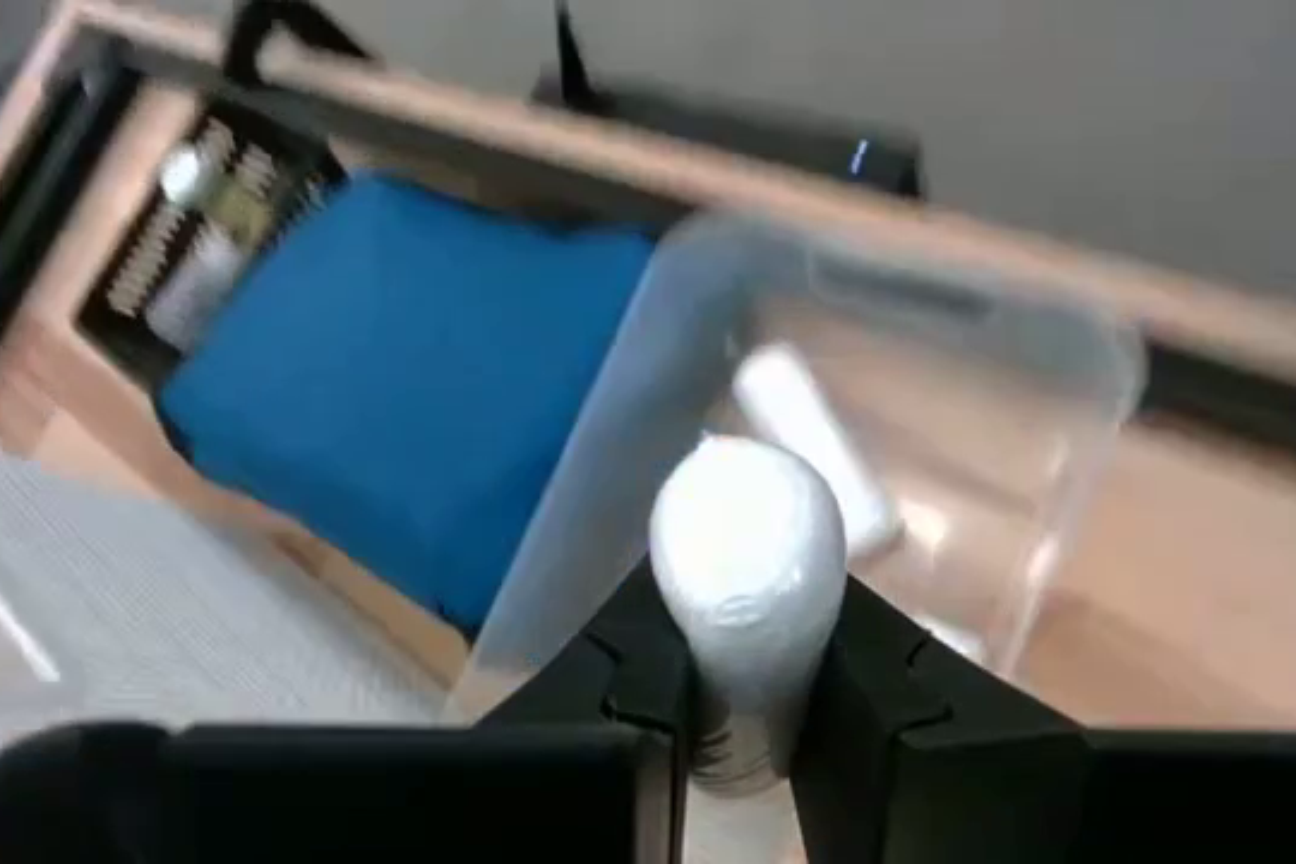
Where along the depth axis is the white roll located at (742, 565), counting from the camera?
7.2 cm

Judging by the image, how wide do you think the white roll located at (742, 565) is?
1.6 cm

